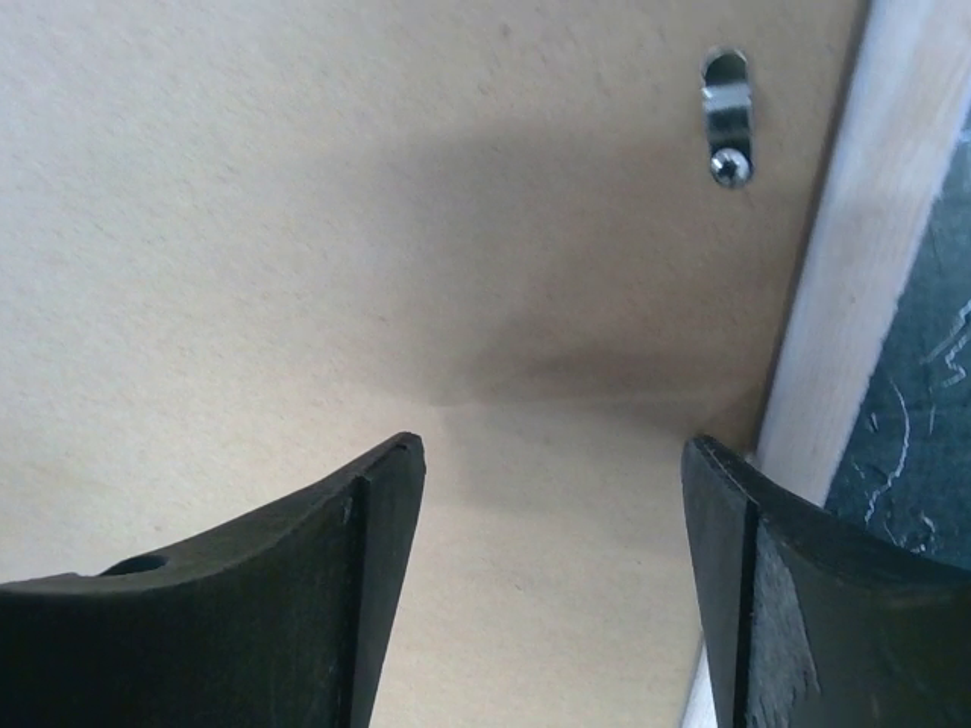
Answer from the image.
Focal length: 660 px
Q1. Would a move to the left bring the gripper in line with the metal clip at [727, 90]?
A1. no

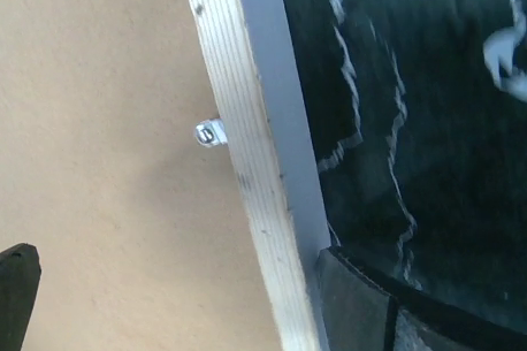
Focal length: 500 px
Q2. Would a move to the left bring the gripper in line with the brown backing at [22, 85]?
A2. yes

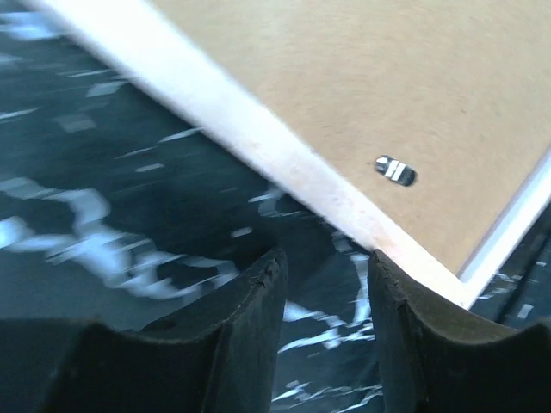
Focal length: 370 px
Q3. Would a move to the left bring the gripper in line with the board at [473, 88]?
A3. no

